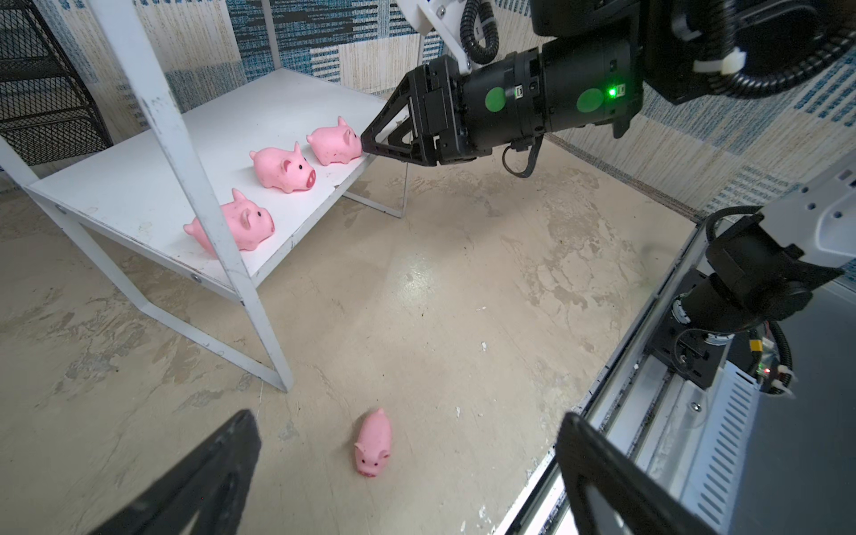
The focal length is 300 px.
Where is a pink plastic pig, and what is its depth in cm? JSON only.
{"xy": [337, 146], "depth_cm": 26.9}
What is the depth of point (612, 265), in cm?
47.2
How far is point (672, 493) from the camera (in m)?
0.286
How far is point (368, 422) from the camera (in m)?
0.278
